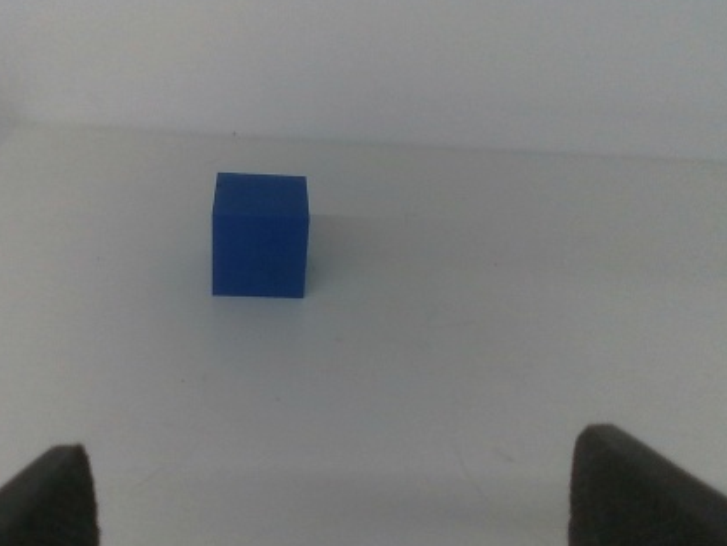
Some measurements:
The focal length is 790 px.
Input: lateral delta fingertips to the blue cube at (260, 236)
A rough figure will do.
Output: Left 3 cm
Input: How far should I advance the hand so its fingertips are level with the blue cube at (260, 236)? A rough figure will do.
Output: 30 cm
